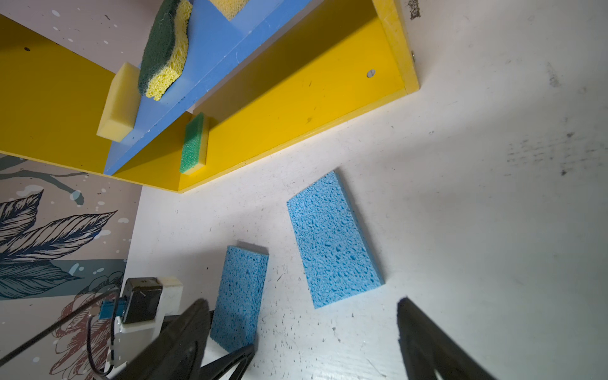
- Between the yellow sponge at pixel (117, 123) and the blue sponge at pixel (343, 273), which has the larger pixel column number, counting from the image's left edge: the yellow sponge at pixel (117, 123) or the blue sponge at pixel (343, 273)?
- The blue sponge
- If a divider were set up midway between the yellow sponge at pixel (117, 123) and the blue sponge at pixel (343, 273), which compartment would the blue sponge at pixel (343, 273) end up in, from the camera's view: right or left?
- Right
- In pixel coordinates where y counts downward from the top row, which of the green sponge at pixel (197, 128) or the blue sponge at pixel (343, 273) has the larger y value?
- The blue sponge
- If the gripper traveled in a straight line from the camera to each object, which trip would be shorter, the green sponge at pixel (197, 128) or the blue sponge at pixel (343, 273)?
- The blue sponge
